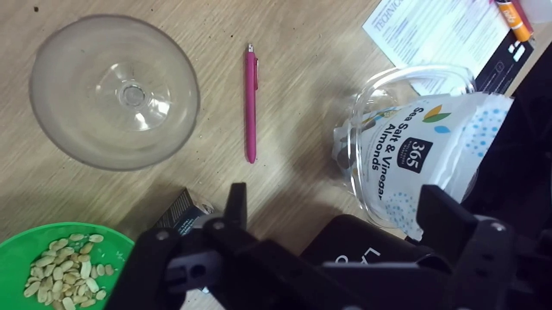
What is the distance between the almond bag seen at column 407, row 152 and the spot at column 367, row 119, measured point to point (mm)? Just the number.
94
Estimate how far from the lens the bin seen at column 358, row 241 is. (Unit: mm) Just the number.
394
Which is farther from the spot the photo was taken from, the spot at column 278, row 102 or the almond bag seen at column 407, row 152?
spot at column 278, row 102
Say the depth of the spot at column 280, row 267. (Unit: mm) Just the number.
87
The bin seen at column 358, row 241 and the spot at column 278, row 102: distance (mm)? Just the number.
202
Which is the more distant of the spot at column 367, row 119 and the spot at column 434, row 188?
spot at column 367, row 119
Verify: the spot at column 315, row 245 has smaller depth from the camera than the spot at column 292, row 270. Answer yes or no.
no
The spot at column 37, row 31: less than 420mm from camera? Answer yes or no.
yes
